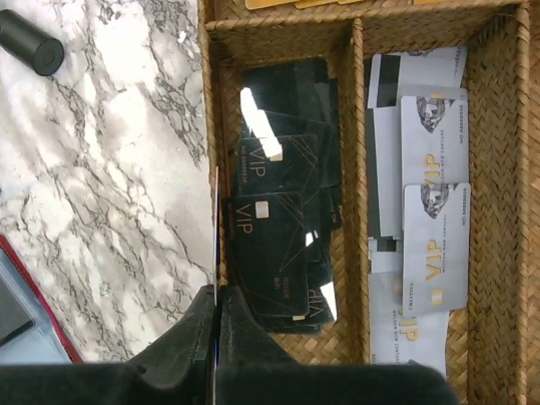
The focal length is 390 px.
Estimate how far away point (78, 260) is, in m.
0.298
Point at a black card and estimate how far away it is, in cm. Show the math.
Position in the image: (263, 225)
Edges: (262, 194), (271, 315)
Size in pixels = √((271 − 262)² + (315 − 194)²) = 121 px
Actual size ≈ 8.2 cm
Distance = focal length × actual size / size in pixels = 390 × 8.2 / 121 = 26.4 cm
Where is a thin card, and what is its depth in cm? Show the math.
Position in the image: (438, 210)
Edges: (435, 311), (437, 184)
Size in pixels = √((437 − 435)² + (311 − 184)²) = 127 px
Actual size ≈ 8.5 cm
Distance = focal length × actual size / size in pixels = 390 × 8.5 / 127 = 26.1 cm
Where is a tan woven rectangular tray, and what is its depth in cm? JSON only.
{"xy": [502, 340], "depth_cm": 23.2}
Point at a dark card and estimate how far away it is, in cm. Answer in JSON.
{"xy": [275, 164], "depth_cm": 26.2}
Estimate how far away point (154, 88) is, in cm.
28.1
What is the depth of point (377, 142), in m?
0.252
